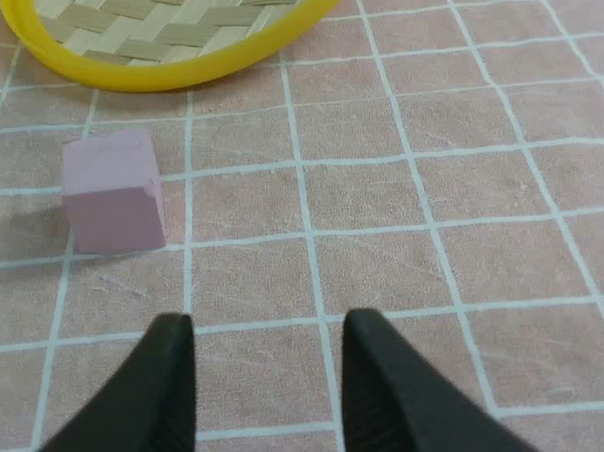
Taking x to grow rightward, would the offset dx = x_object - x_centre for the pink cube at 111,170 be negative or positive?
negative
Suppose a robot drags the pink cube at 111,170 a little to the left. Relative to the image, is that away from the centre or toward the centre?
away from the centre
